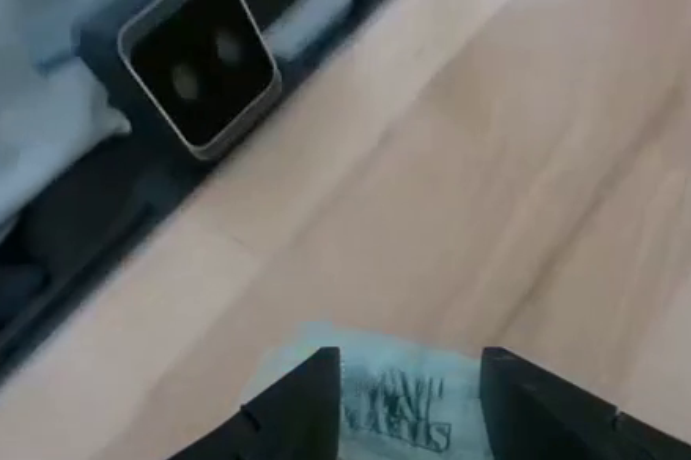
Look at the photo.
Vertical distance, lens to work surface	116 mm
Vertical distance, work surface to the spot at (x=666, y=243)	0 mm
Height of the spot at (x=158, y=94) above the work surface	38 mm
